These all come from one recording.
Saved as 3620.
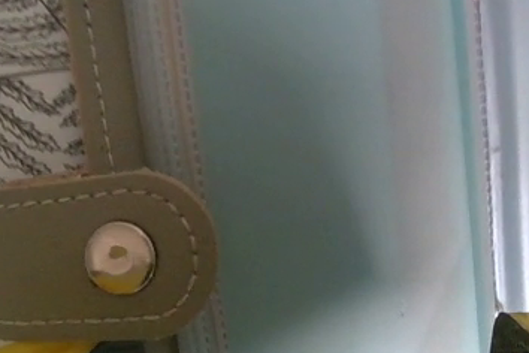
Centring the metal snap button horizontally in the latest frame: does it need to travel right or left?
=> Right
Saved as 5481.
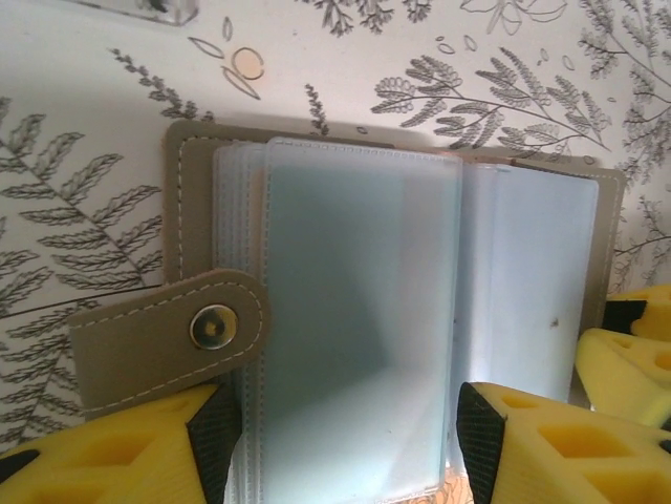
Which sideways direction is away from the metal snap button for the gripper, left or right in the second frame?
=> Right
